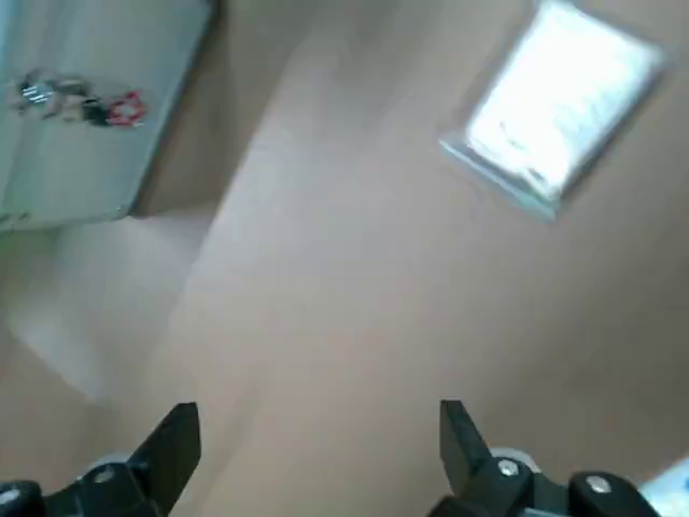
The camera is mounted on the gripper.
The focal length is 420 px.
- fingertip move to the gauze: Right by 14.5 centimetres, up by 14.7 centimetres, forward by 12.9 centimetres
